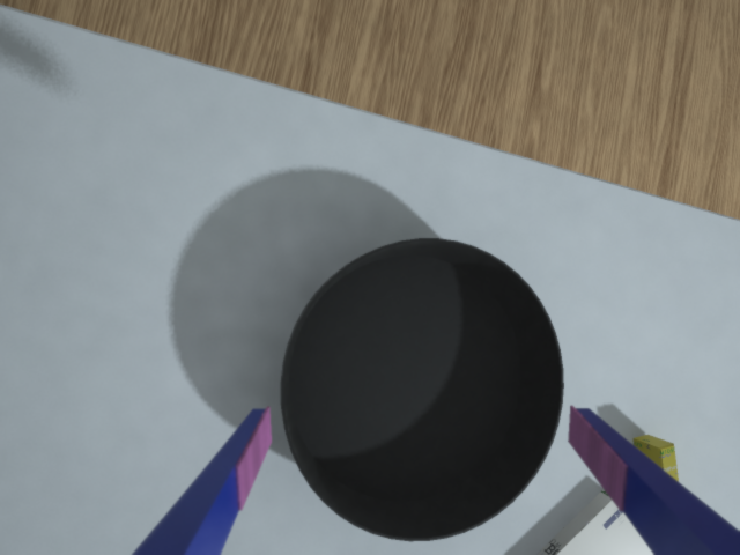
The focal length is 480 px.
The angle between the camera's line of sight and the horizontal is 76°.
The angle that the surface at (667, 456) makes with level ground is 1°.
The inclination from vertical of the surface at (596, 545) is 90°.
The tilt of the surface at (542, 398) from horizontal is 84°.
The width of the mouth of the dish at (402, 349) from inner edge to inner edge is 5.0 inches.
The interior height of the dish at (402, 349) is 1.1 inches.
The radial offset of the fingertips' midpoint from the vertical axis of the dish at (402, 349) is 1.2 inches.
